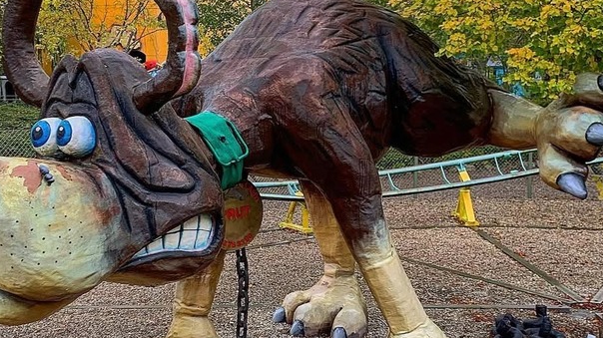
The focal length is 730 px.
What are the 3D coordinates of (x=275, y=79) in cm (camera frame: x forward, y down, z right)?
(309, -38, -11)

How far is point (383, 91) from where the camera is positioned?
341 cm

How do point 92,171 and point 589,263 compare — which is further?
point 589,263

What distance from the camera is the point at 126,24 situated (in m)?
12.7

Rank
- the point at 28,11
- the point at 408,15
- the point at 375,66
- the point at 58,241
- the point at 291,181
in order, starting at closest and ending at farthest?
the point at 58,241 < the point at 28,11 < the point at 375,66 < the point at 408,15 < the point at 291,181

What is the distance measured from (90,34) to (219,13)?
116 inches

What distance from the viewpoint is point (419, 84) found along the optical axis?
350 centimetres

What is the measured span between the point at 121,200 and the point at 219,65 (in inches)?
50.7

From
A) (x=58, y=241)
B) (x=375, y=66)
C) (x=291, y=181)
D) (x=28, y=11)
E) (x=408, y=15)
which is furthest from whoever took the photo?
(x=291, y=181)

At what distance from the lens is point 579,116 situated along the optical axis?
3382 mm

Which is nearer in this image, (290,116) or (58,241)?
(58,241)

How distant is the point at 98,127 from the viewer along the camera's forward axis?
7.55 feet

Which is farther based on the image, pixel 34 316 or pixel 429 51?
pixel 429 51

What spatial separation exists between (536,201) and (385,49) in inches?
288

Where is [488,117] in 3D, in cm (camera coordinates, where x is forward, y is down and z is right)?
(381, -27, 97)

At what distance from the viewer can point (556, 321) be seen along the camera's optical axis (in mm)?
4436

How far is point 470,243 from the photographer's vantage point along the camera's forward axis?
284 inches

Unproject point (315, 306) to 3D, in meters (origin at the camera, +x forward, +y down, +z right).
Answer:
(4.29, 0.81, 0.08)

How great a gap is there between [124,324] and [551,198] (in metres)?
7.71

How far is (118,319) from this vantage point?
4.71m

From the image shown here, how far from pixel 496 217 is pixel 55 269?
7.55 metres

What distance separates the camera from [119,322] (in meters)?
4.64

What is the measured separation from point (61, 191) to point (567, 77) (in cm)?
236
